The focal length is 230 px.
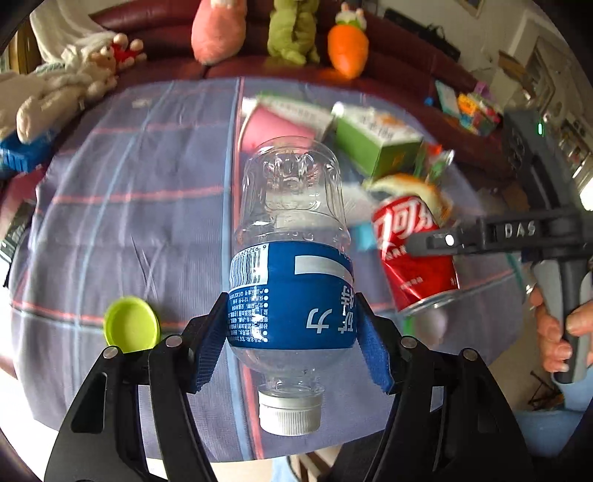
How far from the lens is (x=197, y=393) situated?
0.465 feet

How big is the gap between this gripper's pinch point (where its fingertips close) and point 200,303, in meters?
0.097

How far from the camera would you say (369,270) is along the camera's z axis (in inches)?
9.36

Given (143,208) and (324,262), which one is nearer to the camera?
(324,262)

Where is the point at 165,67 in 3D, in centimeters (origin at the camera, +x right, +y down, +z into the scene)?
(-52.1, -72.9, 63.9)

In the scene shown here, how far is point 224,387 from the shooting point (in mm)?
150

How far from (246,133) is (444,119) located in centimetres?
131.9

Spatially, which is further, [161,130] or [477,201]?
[477,201]

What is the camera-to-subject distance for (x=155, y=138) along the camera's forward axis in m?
0.290

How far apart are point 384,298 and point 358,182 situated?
17.2cm

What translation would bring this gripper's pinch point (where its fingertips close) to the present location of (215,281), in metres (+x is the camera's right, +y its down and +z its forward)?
(-0.067, 0.002, 0.067)

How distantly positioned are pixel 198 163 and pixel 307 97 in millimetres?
336

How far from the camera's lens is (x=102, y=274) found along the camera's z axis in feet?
0.562

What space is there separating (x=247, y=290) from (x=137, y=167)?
28.1 cm

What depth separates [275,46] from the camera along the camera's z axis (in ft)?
2.574

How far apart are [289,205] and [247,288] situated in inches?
1.62

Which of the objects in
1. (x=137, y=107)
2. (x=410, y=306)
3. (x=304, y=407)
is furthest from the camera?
(x=137, y=107)

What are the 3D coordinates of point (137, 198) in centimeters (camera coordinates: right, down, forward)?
(-18.3, -5.1, 22.7)

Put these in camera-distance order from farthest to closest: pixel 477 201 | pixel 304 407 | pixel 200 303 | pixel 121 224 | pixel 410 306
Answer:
1. pixel 477 201
2. pixel 121 224
3. pixel 200 303
4. pixel 410 306
5. pixel 304 407

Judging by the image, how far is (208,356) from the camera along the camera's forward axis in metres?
0.075

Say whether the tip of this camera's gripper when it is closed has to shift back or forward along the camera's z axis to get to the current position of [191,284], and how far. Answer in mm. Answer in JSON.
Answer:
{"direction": "forward", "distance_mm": 61}

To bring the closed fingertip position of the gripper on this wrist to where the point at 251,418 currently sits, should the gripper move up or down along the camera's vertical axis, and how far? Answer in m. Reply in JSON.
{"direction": "down", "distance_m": 0.106}

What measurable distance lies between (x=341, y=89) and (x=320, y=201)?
1.979 ft

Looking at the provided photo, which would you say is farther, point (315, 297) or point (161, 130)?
point (161, 130)

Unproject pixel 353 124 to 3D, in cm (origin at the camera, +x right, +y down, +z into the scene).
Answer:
(9.1, -16.8, 29.0)

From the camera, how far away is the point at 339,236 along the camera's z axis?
106 mm

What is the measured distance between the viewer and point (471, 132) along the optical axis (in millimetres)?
1068
